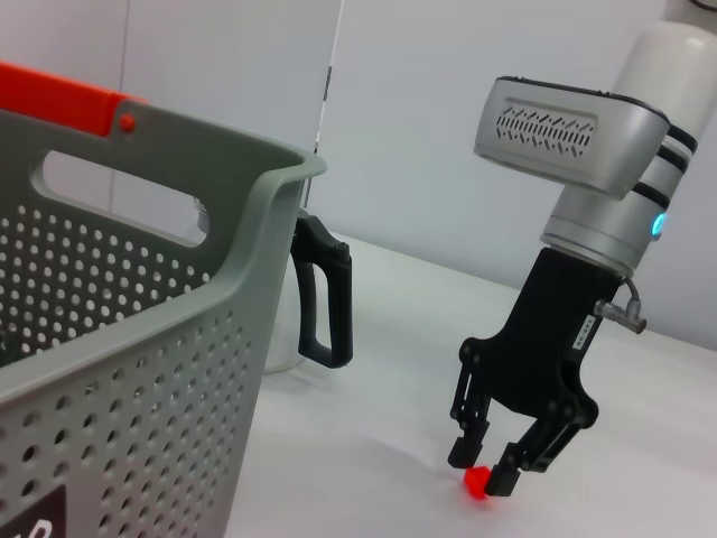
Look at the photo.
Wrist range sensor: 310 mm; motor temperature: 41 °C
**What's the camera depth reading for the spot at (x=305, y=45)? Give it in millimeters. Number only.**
797

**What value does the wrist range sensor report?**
310 mm

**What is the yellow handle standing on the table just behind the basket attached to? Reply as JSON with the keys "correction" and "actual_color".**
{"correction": "The handle behind the basket is not yellow.", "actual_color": "black"}

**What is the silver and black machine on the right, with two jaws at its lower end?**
It is a robot arm with a gripper.

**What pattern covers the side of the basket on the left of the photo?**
Its side is covered in rows of small round holes.

